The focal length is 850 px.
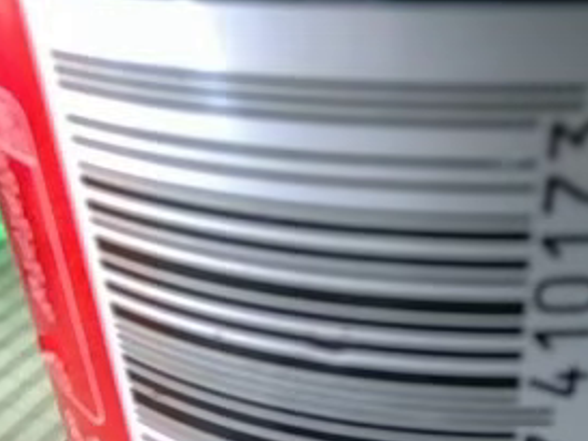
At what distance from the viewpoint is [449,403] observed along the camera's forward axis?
0.048 m

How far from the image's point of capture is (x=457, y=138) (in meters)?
0.042

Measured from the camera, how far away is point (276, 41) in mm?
43

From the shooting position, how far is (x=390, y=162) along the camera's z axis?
0.143 feet

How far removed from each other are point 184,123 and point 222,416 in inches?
0.73

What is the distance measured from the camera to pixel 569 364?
0.150 feet

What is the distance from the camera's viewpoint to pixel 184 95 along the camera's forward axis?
46mm

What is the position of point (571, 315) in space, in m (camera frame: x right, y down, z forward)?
(0.015, 0.005, 0.045)

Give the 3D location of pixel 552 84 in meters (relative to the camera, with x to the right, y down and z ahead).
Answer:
(0.012, -0.006, 0.041)

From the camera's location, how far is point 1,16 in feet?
0.171

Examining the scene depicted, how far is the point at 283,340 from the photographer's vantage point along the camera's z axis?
5.0 cm

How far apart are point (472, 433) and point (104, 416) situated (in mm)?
25

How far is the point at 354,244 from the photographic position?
0.150ft

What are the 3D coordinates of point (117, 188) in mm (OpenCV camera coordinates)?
(-10, -2, 51)

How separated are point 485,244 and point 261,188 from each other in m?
0.012
